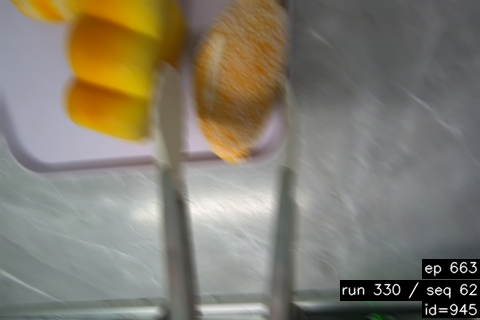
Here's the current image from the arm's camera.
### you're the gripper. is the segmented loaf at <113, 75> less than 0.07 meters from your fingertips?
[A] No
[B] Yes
A

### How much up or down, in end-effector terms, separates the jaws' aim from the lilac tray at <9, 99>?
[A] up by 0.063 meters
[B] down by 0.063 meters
A

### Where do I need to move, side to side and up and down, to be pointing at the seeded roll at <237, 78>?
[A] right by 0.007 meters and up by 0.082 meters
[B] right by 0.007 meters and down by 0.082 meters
A

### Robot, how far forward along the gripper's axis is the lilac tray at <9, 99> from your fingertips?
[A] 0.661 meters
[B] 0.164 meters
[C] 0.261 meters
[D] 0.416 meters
B

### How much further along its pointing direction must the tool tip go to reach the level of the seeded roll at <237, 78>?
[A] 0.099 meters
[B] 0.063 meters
A

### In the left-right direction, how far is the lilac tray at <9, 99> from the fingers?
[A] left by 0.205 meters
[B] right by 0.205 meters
A

